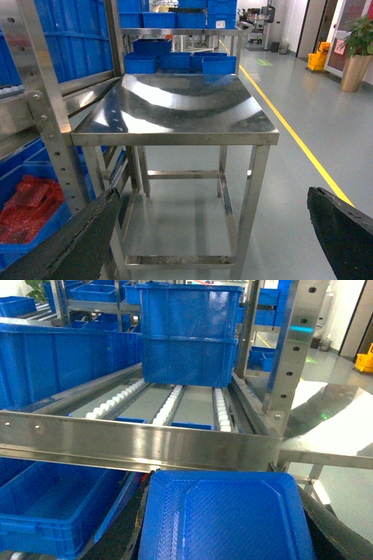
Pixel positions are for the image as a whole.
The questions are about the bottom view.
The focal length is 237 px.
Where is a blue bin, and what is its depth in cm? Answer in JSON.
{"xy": [189, 335], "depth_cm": 82.3}
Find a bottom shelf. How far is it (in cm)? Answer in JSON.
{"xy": [172, 405], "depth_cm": 67.8}
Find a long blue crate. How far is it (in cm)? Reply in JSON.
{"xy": [58, 361], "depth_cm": 58.5}
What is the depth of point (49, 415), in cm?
44.1
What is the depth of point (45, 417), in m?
0.440
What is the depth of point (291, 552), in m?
0.072
